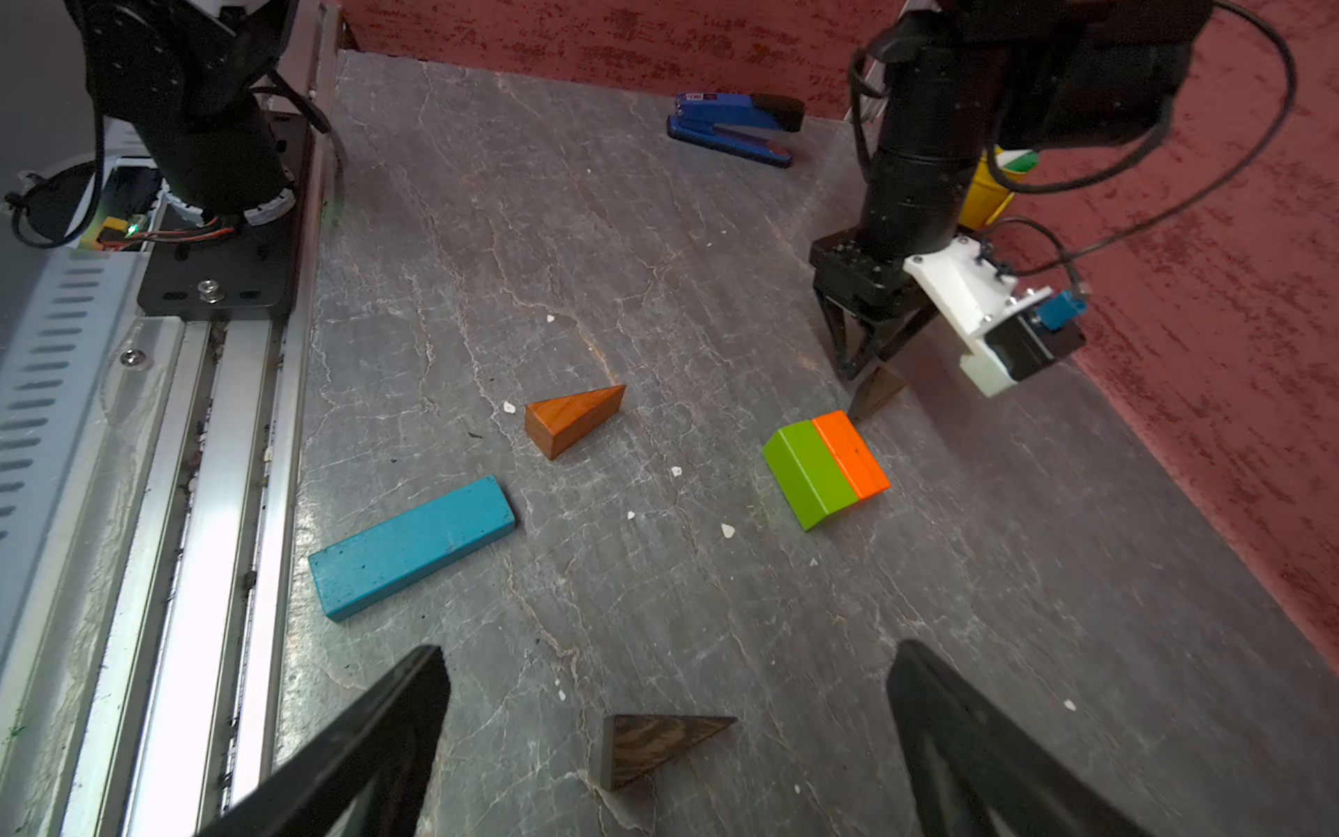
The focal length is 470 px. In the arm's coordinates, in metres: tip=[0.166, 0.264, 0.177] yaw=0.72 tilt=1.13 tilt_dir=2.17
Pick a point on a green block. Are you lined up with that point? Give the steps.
Green block: at (802, 463)
Where the gripper would land if it went straight down: (577, 743)
Error right in the image ~ 0.126 m
Error up in the image ~ 0.142 m
Image right, in the arm's axes = (cos(yaw), sin(yaw)) = (cos(0.72), sin(0.72)) = (0.752, 0.659)
Image up, in the arm's axes = (-sin(yaw), cos(yaw)) = (-0.659, 0.752)
Move = error right * image right + error up * image up = 0.126 * (0.752, 0.659) + 0.142 * (-0.659, 0.752) = (0.001, 0.190) m
Goal = tip + move = (0.166, 0.264) + (0.001, 0.190) = (0.167, 0.454) m
Length of the move = sqrt(0.001**2 + 0.190**2) = 0.190 m
Lined up (within 0.02 m)? 0.190 >= 0.02, so no
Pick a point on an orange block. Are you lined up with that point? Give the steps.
Orange block: at (867, 478)
Where the gripper would land if it went straight down: (577, 743)
Error right in the image ~ 0.173 m
Error up in the image ~ 0.140 m
Image right, in the arm's axes = (cos(yaw), sin(yaw)) = (cos(0.72), sin(0.72)) = (0.752, 0.659)
Image up, in the arm's axes = (-sin(yaw), cos(yaw)) = (-0.659, 0.752)
Move = error right * image right + error up * image up = 0.173 * (0.752, 0.659) + 0.140 * (-0.659, 0.752) = (0.038, 0.219) m
Goal = tip + move = (0.166, 0.264) + (0.038, 0.219) = (0.204, 0.483) m
Length of the move = sqrt(0.038**2 + 0.219**2) = 0.222 m
Lined up (within 0.02 m)? 0.222 >= 0.02, so no
